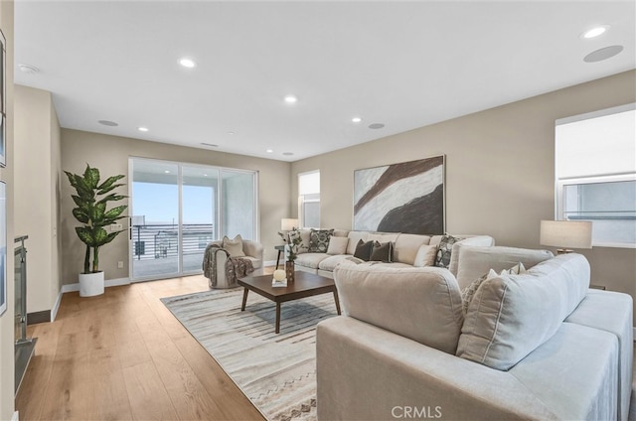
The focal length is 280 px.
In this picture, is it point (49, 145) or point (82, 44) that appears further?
point (49, 145)

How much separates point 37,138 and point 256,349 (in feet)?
11.1

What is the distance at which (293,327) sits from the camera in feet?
9.93

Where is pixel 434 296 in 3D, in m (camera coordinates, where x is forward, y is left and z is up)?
(1.12, -0.46, -0.34)

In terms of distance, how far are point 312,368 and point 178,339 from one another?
146 cm

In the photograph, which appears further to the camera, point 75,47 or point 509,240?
point 509,240

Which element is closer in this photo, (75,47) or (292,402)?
(292,402)

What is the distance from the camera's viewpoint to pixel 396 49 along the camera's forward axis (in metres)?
2.35

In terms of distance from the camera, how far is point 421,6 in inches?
73.4

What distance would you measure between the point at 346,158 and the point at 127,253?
4452 millimetres

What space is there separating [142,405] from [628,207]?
14.7 ft

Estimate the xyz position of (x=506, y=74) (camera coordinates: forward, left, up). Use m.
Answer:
(2.79, -1.86, 1.34)

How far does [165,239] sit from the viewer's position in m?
5.45

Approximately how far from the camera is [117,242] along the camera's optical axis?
16.3 feet

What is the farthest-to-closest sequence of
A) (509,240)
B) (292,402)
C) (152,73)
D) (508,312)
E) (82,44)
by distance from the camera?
(509,240) → (152,73) → (82,44) → (292,402) → (508,312)

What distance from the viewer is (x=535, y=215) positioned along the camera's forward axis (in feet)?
10.8

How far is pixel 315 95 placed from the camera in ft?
10.7

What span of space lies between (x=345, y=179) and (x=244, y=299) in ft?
10.5

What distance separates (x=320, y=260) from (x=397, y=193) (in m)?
1.73

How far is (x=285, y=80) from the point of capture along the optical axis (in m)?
2.90

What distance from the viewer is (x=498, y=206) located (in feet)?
11.8

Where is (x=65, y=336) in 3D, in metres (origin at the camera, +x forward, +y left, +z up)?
(2.84, 2.55, -1.27)

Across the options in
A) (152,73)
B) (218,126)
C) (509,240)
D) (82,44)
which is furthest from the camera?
(218,126)
